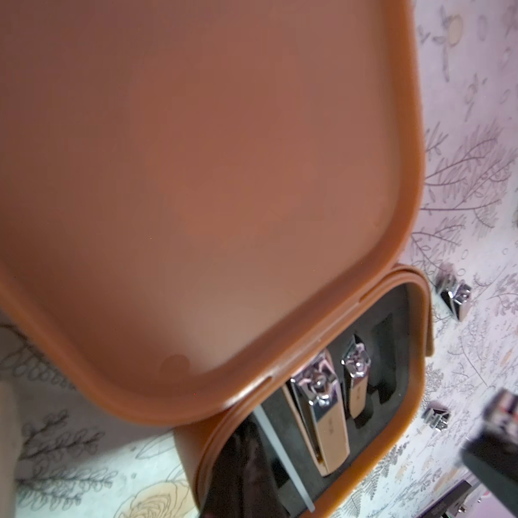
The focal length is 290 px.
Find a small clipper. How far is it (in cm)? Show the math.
Pixel: (356, 358)
Opposite edges: (349, 413), (359, 338)
Size in pixels = √((359 − 349)² + (413 − 338)²) = 76 px
Real size ≈ 3.1 cm
Depth = focal length × real size ÷ size in pixels = 290 × 3.1 ÷ 76 = 11.8 cm
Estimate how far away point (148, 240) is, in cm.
6.2
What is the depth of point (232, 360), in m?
0.083
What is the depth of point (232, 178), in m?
0.066
